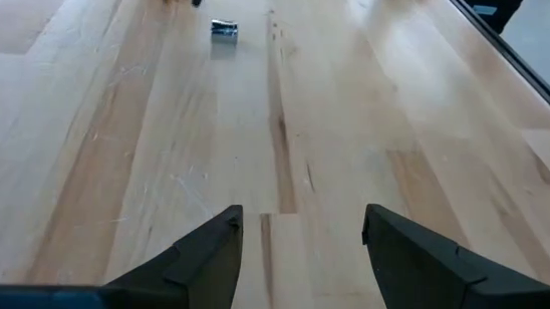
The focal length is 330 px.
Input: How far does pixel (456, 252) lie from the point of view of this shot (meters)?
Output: 0.070 m
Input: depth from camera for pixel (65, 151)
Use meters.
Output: 0.175 m
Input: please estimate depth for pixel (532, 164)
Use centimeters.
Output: 21.8 cm
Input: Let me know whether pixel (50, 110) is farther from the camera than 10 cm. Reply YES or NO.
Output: YES
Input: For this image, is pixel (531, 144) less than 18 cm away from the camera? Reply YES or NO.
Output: NO
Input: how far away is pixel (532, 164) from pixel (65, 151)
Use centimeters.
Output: 29.2 cm
